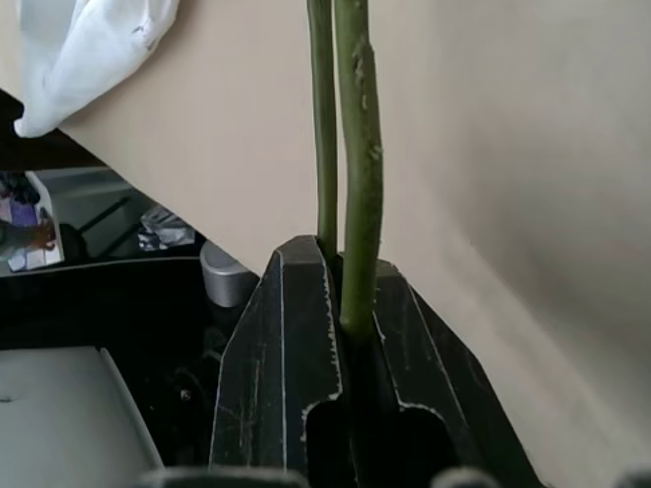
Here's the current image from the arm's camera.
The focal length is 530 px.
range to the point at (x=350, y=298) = 2.6 inches
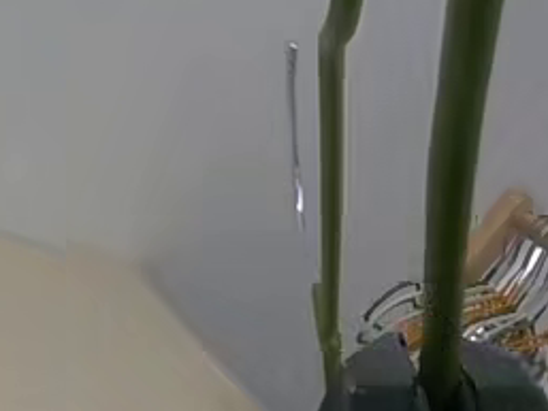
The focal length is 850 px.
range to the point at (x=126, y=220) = 33.5 inches
